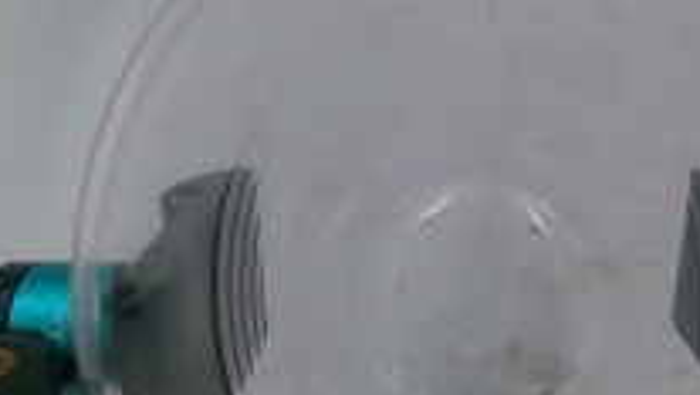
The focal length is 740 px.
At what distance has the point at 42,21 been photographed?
0.750ft

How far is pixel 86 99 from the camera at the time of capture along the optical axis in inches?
8.60

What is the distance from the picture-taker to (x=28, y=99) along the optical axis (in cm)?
22.1

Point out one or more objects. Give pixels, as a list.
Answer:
- clear plastic cup (535,227)

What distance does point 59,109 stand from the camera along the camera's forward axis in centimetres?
21.9

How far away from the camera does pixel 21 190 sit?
21.2 cm

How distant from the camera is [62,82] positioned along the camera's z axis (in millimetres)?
221

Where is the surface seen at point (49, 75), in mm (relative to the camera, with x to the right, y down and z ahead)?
(-87, -36, 222)

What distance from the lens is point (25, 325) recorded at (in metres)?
0.083

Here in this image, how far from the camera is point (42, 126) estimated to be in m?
0.218
